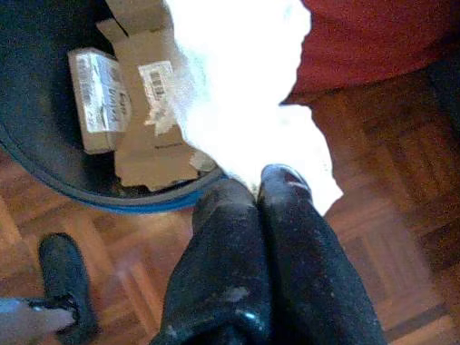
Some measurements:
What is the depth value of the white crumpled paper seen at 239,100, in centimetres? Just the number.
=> 10.6
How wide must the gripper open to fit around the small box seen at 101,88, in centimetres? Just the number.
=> 6.4
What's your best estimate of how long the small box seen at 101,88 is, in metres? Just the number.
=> 0.128
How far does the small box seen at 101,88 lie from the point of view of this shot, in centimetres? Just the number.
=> 46.0
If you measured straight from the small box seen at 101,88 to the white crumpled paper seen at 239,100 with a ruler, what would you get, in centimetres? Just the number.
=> 41.6
